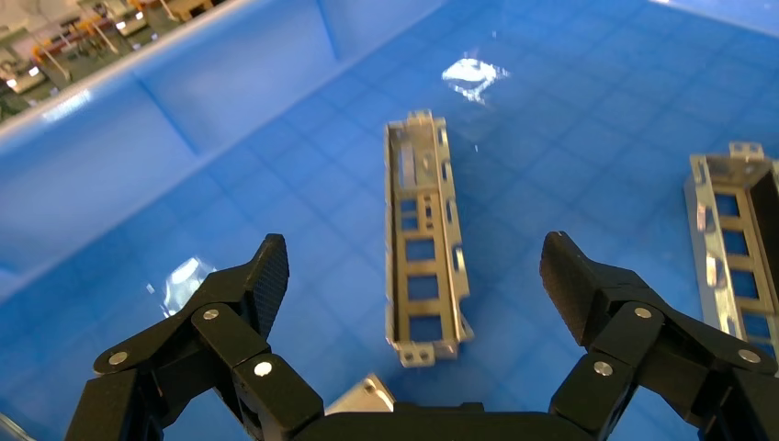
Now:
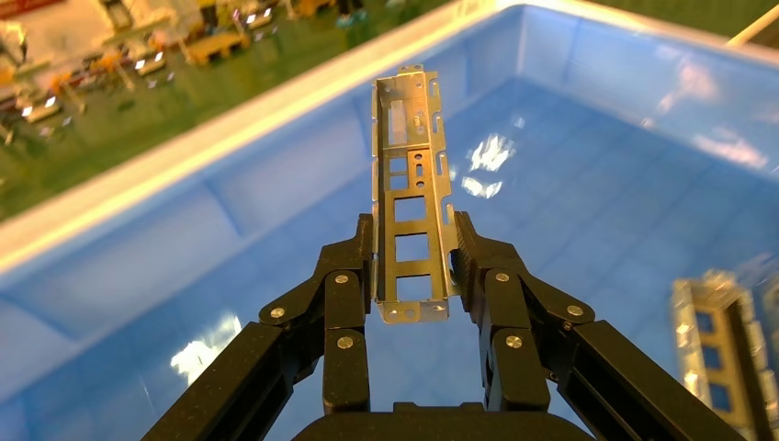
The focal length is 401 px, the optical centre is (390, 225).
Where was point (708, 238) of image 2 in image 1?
[731, 116]
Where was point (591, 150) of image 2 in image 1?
[591, 34]
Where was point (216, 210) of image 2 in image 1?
[158, 122]
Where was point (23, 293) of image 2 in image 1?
out of view
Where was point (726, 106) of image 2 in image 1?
out of view
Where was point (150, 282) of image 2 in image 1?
[93, 207]
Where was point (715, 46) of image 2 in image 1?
out of view
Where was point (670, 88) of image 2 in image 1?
out of view
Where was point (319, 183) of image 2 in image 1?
[279, 91]
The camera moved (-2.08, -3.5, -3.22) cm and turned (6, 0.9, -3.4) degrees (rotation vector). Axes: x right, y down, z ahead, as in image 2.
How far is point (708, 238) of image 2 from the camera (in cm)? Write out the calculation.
Same point in image 1: (731, 116)
Lens distortion: small
Corrected for the turn = (731, 116) rotated by (-6, -0.9, 3.4) degrees = (718, 180)
Parallax in y = 180 - 238 = -58 px
Pixels from centre = 180 - 225 = -45 px
Depth = (focal length * move down - pixels from centre * move ahead) / parallax = (401 * (-3.5) - (-45) * (-3.22)) / (-58) = (-1403.5 - 144.9) / (-58) = -1548.4 / (-58) = 26.7 cm
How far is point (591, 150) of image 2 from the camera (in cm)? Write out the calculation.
Same point in image 1: (591, 34)
Lens distortion: small
Corrected for the turn = (591, 34) rotated by (-6, -0.9, 3.4) degrees = (584, 96)
Parallax in y = 96 - 150 = -54 px
Pixels from centre = 96 - 225 = -129 px
Depth = (focal length * move down - pixels from centre * move ahead) / parallax = (401 * (-3.5) - (-129) * (-3.22)) / (-54) = (-1403.5 - 415.38) / (-54) = -1818.88 / (-54) = 33.7 cm
